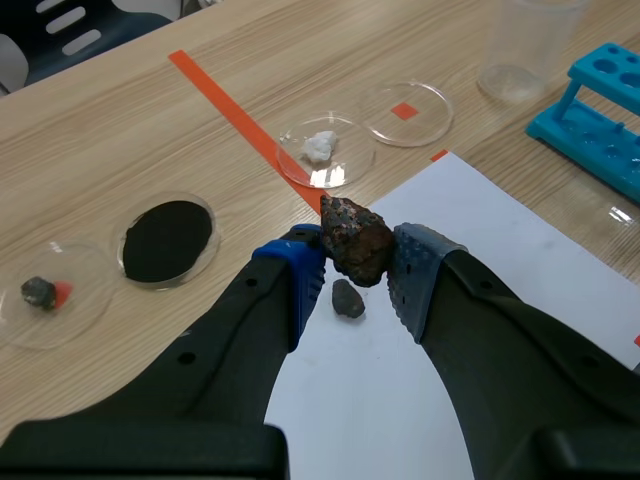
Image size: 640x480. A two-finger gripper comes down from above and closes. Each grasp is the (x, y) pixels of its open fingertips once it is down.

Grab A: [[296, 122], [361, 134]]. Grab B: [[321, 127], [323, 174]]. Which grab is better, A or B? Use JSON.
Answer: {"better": "B", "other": "misses"}

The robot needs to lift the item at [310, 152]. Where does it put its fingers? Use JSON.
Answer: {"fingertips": [[294, 145], [344, 152]]}

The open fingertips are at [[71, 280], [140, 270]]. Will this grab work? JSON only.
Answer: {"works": false, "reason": "misses"}

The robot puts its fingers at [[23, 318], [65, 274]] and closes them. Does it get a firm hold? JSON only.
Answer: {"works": true}

